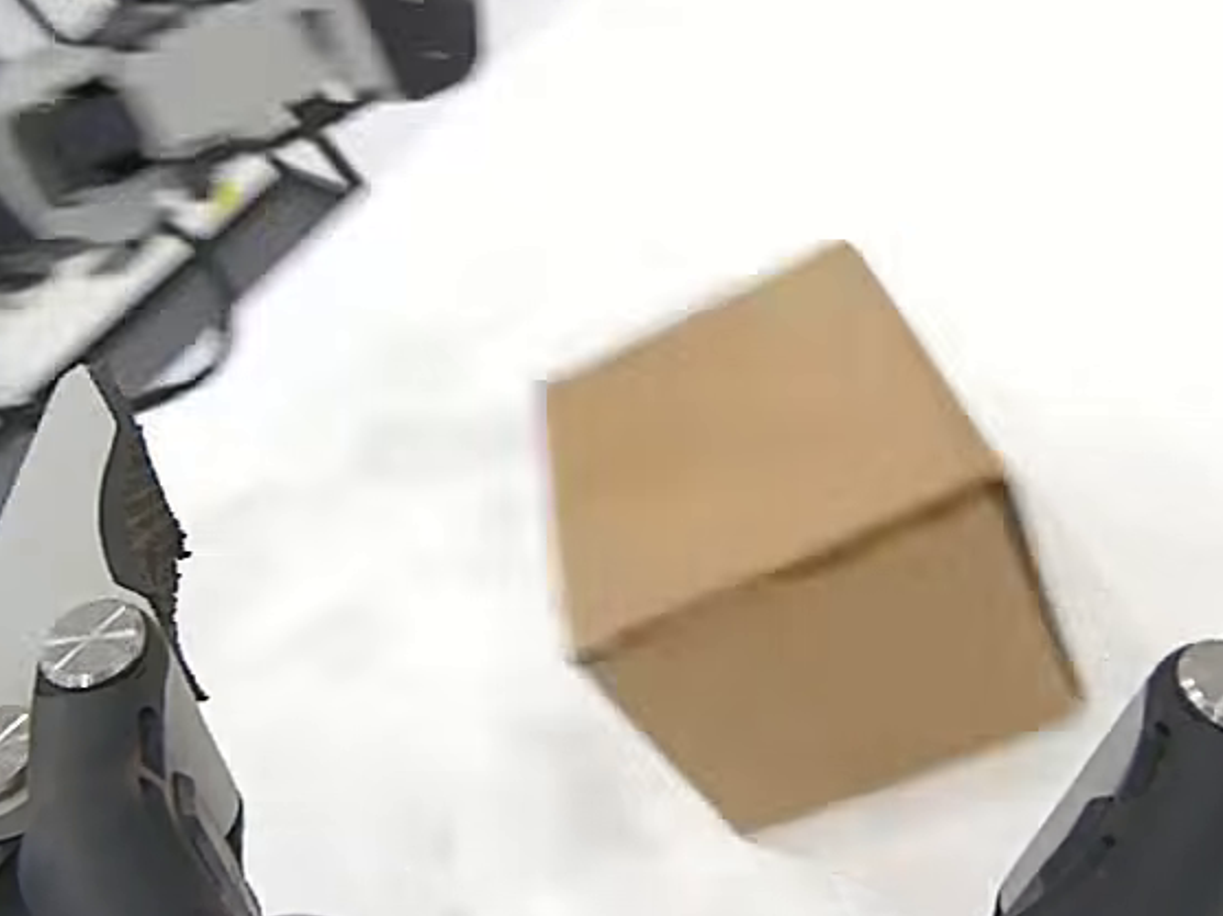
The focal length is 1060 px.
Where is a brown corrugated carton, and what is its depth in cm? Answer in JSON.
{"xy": [800, 583], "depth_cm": 18.4}
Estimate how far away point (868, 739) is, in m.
0.215
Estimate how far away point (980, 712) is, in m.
0.213
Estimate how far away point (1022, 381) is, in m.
0.286
